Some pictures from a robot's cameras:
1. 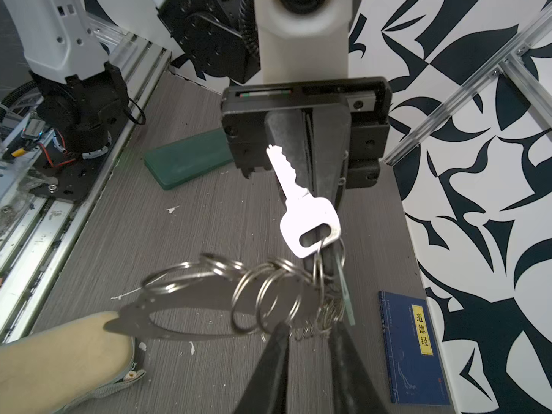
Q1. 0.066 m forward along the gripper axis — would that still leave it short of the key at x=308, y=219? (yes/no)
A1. no

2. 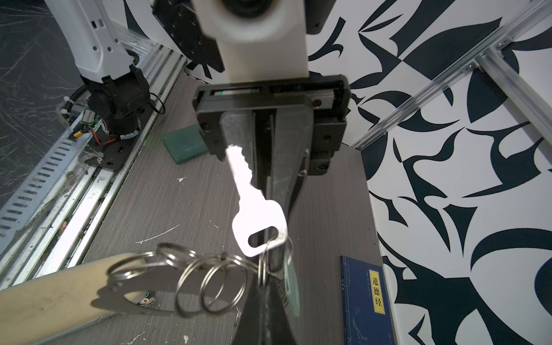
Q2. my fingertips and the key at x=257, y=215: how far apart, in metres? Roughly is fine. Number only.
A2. 0.03

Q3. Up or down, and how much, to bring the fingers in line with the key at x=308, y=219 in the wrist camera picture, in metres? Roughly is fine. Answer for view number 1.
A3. up: 0.03

